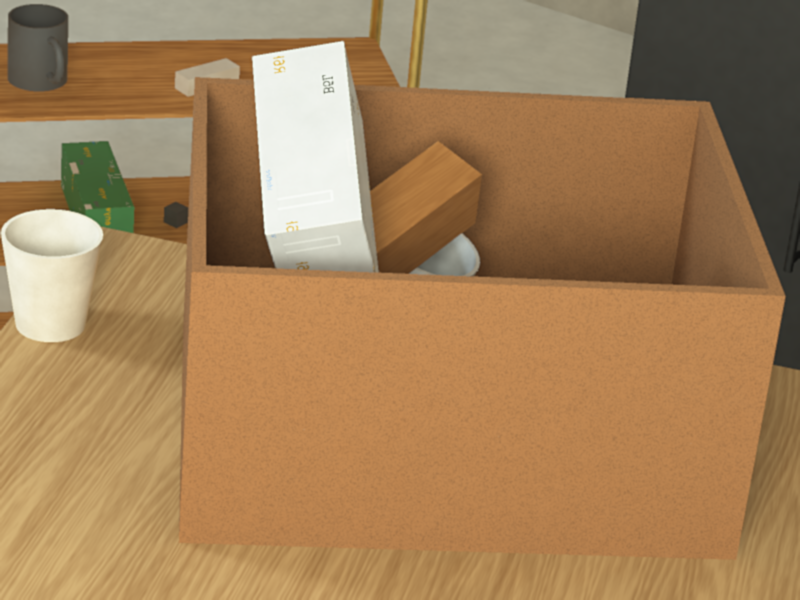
How far off is the block near (423, 208) from whoever took this picture in feet? Answer in JSON.
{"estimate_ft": 6.0}
What's the z-distance of the spot at (735, 126) from the camera in feet? Answer in JSON.
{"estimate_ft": 9.5}
Camera distance of the cup near (51, 271) in feet? Answer in JSON.
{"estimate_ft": 6.3}
Camera distance of the box near (313, 161) in feet? Answer in JSON.
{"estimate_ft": 5.7}
